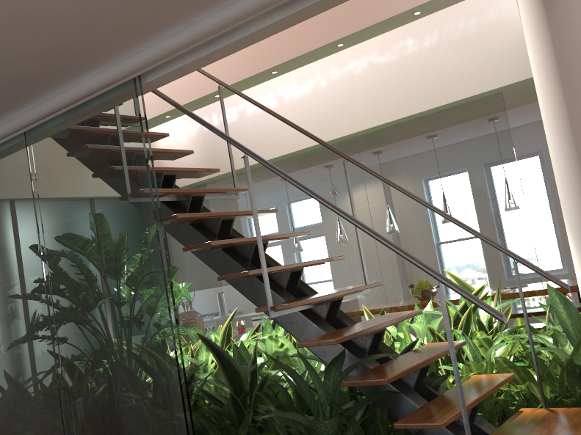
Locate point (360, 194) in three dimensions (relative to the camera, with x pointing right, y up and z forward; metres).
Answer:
(0.55, 0.18, 5.11)

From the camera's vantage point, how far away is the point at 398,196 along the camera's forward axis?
4.90 meters

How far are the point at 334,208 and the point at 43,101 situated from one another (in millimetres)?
1619

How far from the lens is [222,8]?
2445mm

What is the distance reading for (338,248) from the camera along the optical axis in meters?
5.26

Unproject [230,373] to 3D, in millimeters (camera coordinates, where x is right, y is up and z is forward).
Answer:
(-305, -793, 3339)

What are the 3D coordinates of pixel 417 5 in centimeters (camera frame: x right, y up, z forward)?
(74, 124, 375)

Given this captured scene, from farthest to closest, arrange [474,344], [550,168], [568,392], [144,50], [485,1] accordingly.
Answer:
[550,168] → [485,1] → [474,344] → [568,392] → [144,50]

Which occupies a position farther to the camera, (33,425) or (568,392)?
(33,425)

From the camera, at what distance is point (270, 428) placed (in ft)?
9.67

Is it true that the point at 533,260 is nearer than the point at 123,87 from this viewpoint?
No

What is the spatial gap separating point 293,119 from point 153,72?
246cm

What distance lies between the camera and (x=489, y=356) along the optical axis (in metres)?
3.37

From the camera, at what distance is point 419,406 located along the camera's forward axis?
8.78 feet

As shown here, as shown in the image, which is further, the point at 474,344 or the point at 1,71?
the point at 474,344

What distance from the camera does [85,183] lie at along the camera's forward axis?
10.4 feet

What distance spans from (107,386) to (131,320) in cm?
38

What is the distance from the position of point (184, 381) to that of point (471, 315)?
1.55 meters

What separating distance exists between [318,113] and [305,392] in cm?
290

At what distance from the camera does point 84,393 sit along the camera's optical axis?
128 inches

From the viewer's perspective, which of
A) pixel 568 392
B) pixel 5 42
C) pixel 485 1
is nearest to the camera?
pixel 5 42

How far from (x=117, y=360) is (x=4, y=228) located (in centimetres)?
115

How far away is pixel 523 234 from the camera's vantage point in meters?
4.33
